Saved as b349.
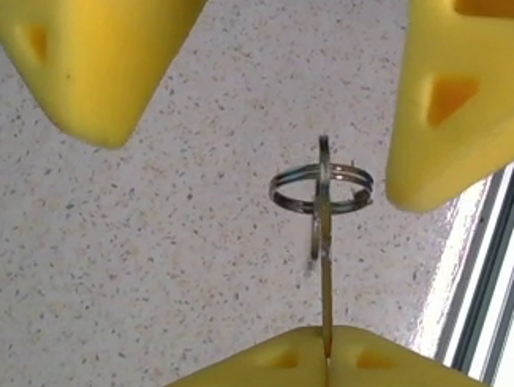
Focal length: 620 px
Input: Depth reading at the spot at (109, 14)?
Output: The camera is 9.3 cm from the spot at (109, 14).
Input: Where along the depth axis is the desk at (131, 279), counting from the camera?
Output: That's 40.1 cm.
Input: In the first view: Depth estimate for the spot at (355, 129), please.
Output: That's 41.9 cm.
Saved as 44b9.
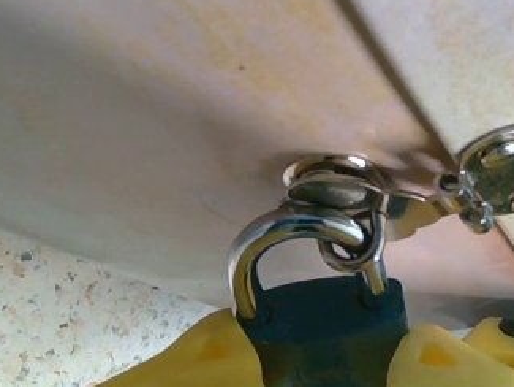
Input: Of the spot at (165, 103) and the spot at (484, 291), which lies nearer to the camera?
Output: The spot at (165, 103) is the nearer one.
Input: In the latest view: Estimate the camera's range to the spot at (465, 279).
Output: The depth is 12.2 cm.
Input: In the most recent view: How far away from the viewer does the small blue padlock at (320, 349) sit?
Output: 8.3 cm.
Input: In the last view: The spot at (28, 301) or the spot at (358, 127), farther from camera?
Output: The spot at (28, 301) is farther.
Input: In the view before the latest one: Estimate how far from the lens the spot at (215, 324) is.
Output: The depth is 40.0 cm.
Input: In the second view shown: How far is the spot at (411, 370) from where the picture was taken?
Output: Approximately 7.7 cm.
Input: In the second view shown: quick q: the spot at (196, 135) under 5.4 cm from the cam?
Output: nope
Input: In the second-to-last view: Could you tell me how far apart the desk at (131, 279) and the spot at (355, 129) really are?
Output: The distance is about 17.5 cm.
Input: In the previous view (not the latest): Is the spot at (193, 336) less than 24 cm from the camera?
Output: nope
